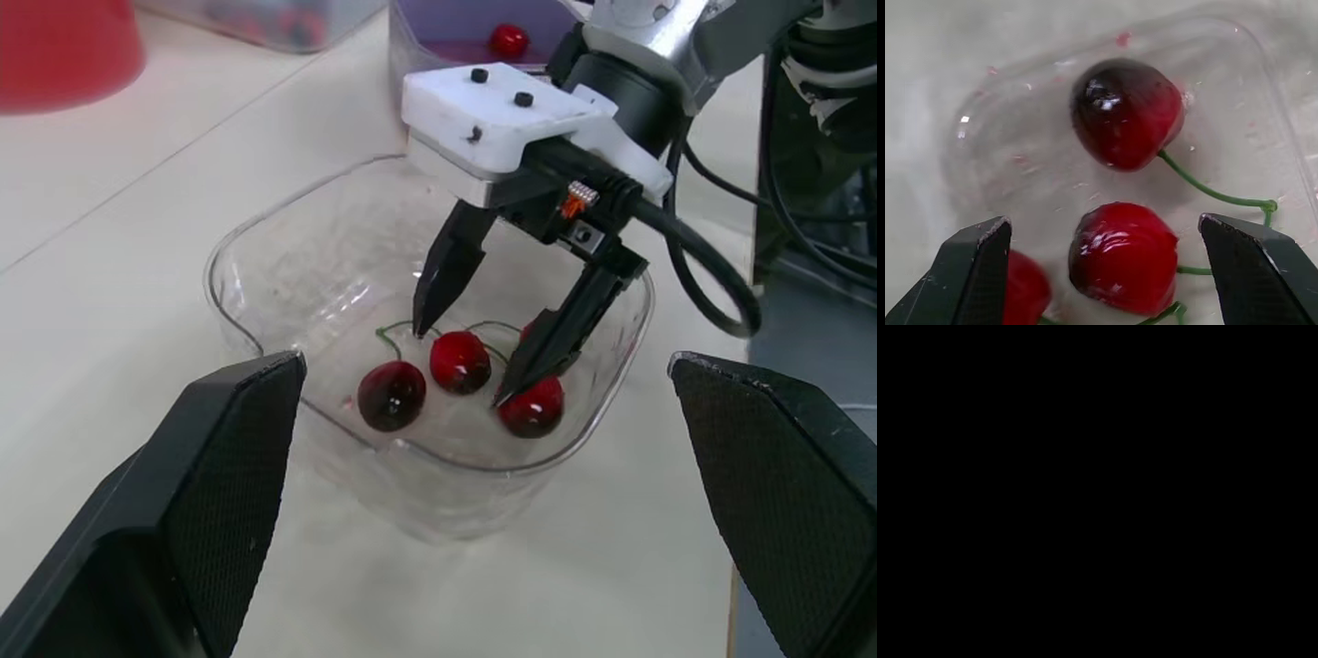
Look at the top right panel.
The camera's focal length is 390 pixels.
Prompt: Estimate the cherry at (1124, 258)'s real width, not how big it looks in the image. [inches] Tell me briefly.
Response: A grasp on the cherry at (1124, 258) requires a jaw opening of about 1.1 in.

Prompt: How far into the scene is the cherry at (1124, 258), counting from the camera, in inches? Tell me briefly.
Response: Seen from the camera, the cherry at (1124, 258) lies at a depth of 3.8 in.

